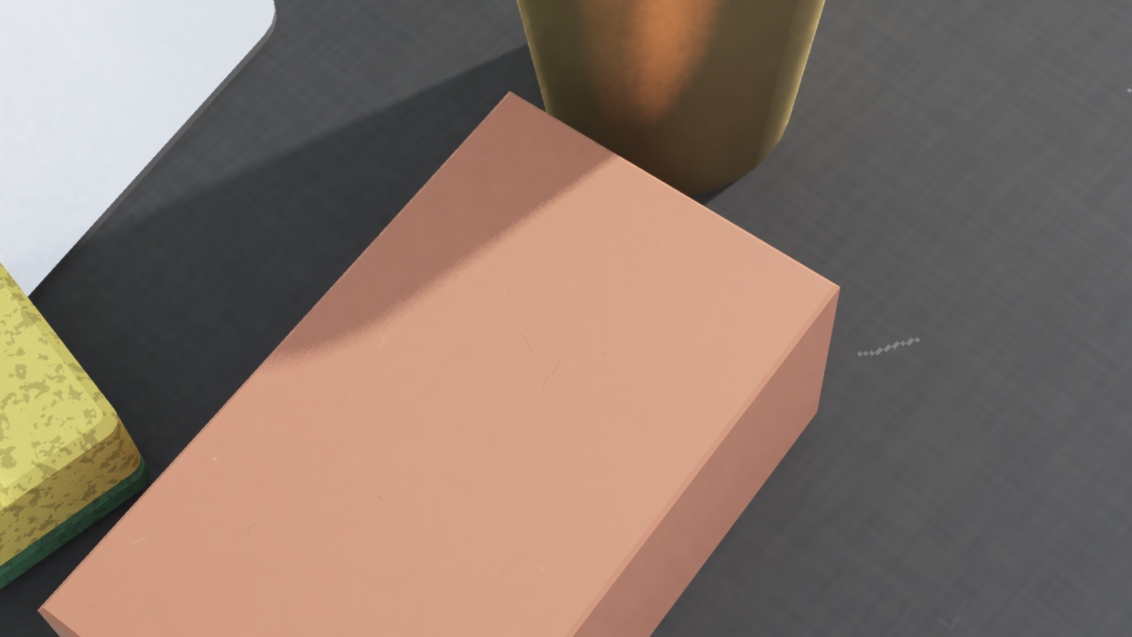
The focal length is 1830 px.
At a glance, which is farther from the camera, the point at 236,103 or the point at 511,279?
the point at 236,103

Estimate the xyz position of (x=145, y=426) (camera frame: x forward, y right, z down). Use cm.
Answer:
(33.9, -7.8, 2.0)

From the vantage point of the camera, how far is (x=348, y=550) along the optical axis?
0.274 m

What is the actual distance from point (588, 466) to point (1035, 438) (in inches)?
3.79

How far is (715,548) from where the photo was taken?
32.3 cm

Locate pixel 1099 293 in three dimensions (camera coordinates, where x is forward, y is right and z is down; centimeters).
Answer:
(34.4, 10.1, -0.5)

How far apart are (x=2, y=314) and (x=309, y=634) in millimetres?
92

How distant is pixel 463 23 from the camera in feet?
1.250

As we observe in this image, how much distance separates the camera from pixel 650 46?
307 millimetres

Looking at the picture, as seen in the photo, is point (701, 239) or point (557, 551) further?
point (701, 239)

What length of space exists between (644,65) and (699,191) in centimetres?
4.9

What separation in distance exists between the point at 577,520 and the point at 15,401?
10.3cm

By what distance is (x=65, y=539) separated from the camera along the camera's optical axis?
32.4 centimetres

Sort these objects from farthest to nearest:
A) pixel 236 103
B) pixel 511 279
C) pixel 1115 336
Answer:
1. pixel 236 103
2. pixel 1115 336
3. pixel 511 279

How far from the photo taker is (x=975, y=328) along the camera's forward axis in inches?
13.46

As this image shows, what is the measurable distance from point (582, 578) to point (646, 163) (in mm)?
103

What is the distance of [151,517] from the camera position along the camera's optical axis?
27.8 cm

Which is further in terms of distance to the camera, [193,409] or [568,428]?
[193,409]

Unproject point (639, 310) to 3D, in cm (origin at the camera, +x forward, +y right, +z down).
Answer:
(29.2, 1.2, -0.1)

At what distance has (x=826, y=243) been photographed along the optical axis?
35.2 cm

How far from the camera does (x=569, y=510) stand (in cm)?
27.6

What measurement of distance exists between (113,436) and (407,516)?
6.4 centimetres

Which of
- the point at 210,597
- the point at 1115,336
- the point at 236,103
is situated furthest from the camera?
the point at 236,103
